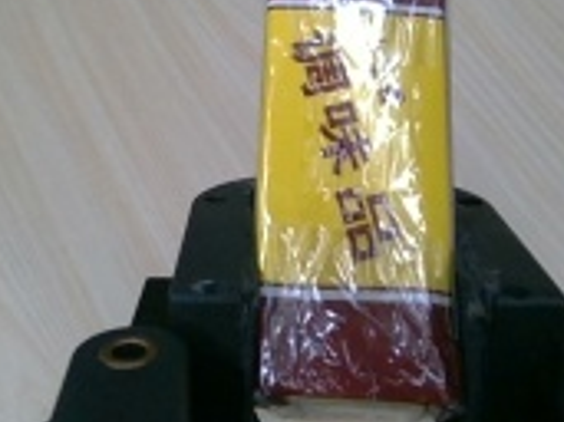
Q: How far is the yellow-and-red packet at (354, 176) from where the picture was taken (cm)? Leave out the unit.
A: 8.8
Q: Could you estimate how far pixel (321, 100) is from the camera (cm)? Leave out the unit.
A: 9.0
Q: Distance, pixel (321, 219) to the yellow-and-red packet at (354, 176) (cm)? Leave out the unit.
A: 0.7
